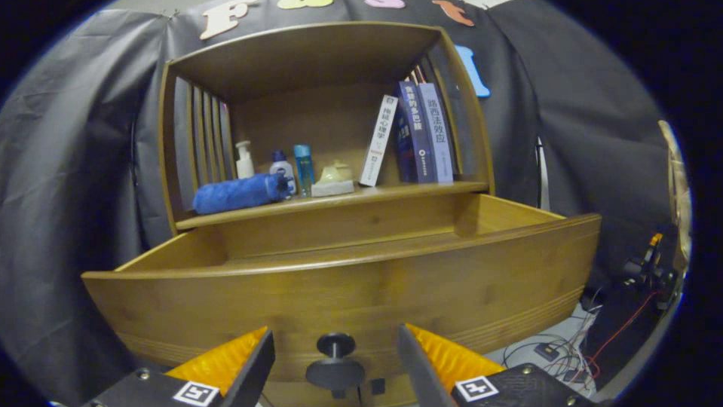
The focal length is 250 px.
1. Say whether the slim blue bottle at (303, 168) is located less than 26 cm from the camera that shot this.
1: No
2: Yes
1: No
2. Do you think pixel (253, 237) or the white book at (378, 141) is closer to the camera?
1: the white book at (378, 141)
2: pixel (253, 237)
2: pixel (253, 237)
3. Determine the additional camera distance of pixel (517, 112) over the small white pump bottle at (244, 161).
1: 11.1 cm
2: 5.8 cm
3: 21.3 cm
3: 21.3 cm
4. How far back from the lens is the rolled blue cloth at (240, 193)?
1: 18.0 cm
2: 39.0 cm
2: 39.0 cm
